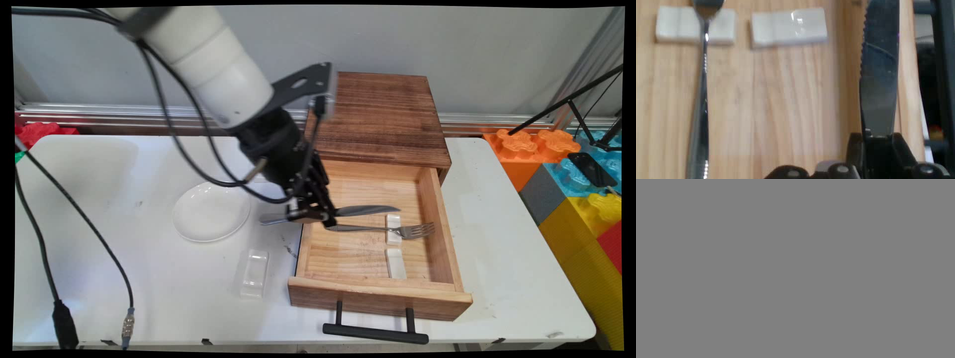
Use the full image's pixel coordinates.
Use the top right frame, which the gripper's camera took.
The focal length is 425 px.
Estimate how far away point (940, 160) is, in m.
0.386
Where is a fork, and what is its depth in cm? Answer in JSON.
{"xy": [704, 66], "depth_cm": 41.2}
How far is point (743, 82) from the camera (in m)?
0.418
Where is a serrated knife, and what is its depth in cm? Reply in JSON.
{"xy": [881, 53], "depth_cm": 17.6}
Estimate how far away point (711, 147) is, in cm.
40.0
